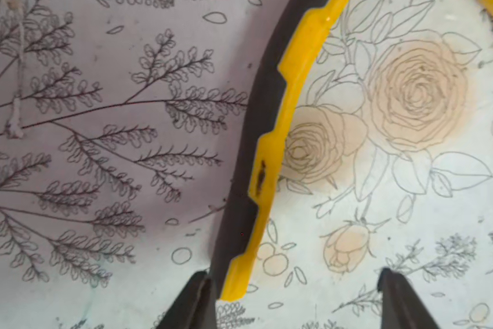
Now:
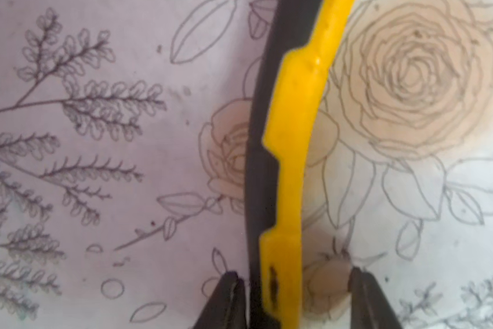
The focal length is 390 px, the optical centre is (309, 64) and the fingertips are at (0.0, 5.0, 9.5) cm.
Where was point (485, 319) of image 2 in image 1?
[448, 264]
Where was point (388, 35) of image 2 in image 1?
[404, 68]
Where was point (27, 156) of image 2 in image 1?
[126, 145]
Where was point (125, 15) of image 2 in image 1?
[227, 39]
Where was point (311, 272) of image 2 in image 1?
[337, 235]
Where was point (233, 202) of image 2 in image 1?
[288, 182]
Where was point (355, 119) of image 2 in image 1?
[379, 123]
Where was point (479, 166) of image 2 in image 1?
[452, 157]
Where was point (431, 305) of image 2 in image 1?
[416, 256]
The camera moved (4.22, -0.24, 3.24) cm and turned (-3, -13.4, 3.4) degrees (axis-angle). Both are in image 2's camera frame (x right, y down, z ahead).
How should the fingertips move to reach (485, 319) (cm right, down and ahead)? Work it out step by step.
In image 1: (448, 264)
Lens distortion: small
Without the rotation = (448, 264) rotated by (3, 13.4, -3.4) degrees = (570, 250)
Disparity in x = 570 - 485 = 85 px
Pixels from centre = 570 - 309 = 261 px
Depth = (focal length * move right - pixels from centre * move ahead) / disparity = (390 * 4.22 - 261 * 3.24) / 85 = (1645.8 - 845.64) / 85 = 800.16 / 85 = 9.4 cm
Right of the camera ≈ 4.3 cm
Down from the camera ≈ 5.8 cm
Offset = (right, down, depth) - fingertips = (4.3, 5.8, 9.4) - (0.0, 5.0, 9.5) = (4.3, 0.8, -0.1) cm
Is that point where the fingertips would close? maybe
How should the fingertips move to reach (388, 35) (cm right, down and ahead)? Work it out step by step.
In image 1: (404, 68)
Lens distortion: small
Without the rotation = (404, 68) rotated by (3, 13.4, -3.4) degrees = (508, 38)
Disparity in x = 508 - 388 = 120 px
Pixels from centre = 508 - 309 = 199 px
Depth = (focal length * move right - pixels from centre * move ahead) / disparity = (390 * 4.22 - 199 * 3.24) / 120 = (1645.8 - 644.76) / 120 = 1001.04 / 120 = 8.3 cm
Right of the camera = (x - centre x) * depth / focal length = (388 - 309) * 8.3 / 390 = 1.7 cm
Down from the camera = (y - centre y) * depth / focal length = (35 - 64) * 8.3 / 390 = -0.6 cm
Offset = (right, down, depth) - fingertips = (1.7, -0.6, 8.3) - (0.0, 5.0, 9.5) = (1.7, -5.6, -1.2) cm
Is that point where the fingertips would close? no
